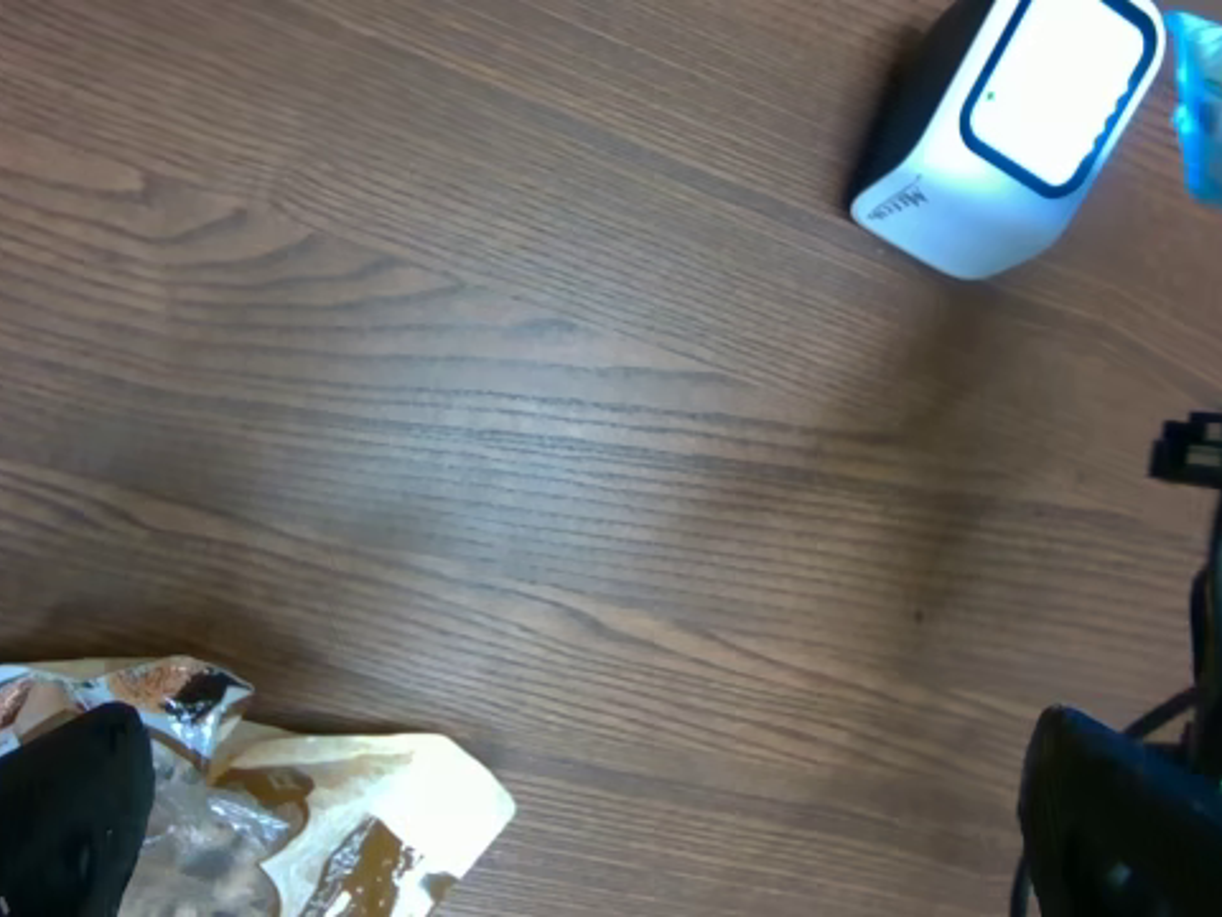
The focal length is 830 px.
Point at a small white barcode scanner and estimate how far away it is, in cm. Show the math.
Pixel: (1017, 90)
Edges: (912, 59), (1099, 169)
Size in pixels = √((1099 − 912)² + (169 − 59)²) = 217 px
Real size ≈ 10.4 cm
Distance from the camera = focal length × real size / size in pixels = 830 × 10.4 / 217 = 39.8 cm
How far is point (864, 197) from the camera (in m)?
0.404
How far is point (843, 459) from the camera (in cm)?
42.1
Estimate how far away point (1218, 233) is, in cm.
50.0
